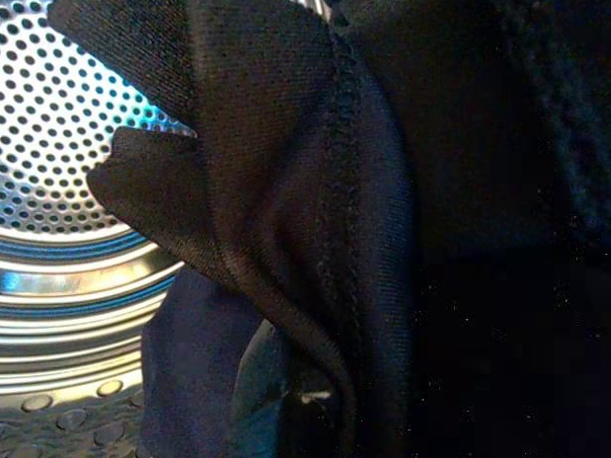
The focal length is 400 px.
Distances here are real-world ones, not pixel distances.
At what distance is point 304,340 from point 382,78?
0.043m

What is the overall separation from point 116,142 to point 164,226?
3.2 cm

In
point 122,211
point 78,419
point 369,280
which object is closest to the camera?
point 369,280

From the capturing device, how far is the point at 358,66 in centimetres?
6.3

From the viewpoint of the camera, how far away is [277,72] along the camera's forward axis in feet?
0.192

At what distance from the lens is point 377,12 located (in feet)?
0.217

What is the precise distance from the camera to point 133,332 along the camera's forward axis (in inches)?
17.16

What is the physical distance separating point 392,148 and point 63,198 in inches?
17.49

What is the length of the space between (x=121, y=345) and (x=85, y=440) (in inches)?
3.70

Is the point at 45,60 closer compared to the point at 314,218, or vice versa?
the point at 314,218

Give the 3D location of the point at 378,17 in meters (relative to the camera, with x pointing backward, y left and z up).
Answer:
(-0.066, -0.012, 0.035)

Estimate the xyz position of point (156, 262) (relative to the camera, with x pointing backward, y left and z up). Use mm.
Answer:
(-462, 171, -38)

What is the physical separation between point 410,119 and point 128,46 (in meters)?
0.048

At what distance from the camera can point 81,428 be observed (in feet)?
1.214

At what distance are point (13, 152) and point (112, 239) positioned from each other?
0.409 ft

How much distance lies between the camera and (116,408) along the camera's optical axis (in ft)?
1.301

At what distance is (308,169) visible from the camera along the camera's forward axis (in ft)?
0.199

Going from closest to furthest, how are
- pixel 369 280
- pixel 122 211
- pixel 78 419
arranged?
1. pixel 369 280
2. pixel 122 211
3. pixel 78 419

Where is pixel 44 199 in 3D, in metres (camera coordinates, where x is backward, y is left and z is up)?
(-0.413, 0.269, 0.030)

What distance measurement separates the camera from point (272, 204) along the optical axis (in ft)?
0.202

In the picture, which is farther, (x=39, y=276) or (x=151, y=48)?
(x=39, y=276)

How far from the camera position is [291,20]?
0.057 metres

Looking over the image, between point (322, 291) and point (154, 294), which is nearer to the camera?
point (322, 291)
